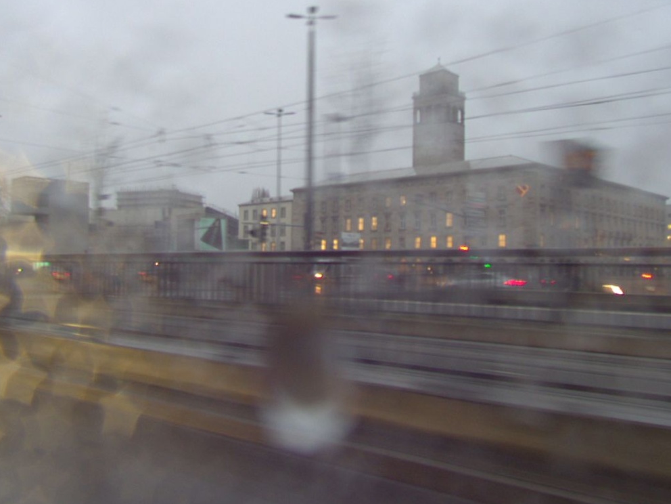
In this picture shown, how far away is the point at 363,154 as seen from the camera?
1437 cm

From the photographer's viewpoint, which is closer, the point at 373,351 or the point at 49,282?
the point at 49,282

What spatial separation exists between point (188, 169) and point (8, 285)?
68.6ft

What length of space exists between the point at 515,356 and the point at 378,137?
5.53 m

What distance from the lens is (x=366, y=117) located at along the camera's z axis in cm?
1421

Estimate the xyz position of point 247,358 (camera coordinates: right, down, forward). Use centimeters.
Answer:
(-184, 215, 1408)

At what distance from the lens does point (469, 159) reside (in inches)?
1838

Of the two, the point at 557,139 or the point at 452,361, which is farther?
the point at 557,139

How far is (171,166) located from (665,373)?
23.7m

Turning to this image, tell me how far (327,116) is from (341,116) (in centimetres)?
220

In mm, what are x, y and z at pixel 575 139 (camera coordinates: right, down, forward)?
(4412, -2015, 12874)

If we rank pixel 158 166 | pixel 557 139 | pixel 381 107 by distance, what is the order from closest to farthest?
pixel 557 139 < pixel 381 107 < pixel 158 166

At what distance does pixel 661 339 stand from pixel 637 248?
7842 centimetres

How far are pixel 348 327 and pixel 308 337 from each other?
0.98m

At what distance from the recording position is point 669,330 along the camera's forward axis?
31.1 ft

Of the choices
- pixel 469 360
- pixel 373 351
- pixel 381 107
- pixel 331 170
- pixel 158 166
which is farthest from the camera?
pixel 158 166

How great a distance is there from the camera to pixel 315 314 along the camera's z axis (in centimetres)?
1521

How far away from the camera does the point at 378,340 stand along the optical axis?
39.6 feet

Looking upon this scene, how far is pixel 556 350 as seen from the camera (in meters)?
10.2

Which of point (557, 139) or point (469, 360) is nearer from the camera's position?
point (469, 360)

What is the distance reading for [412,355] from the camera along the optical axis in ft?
38.5

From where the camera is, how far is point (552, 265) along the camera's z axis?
410 inches

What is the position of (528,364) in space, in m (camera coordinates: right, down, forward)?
(2.87, 1.63, 10.44)
